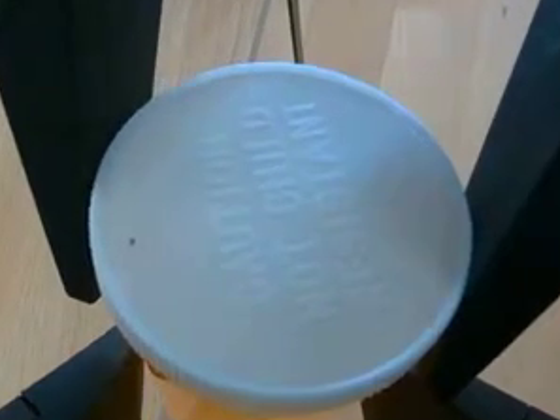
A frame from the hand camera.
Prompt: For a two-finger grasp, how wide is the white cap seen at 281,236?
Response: 45 millimeters

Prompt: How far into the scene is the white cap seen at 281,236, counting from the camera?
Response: 73 millimeters

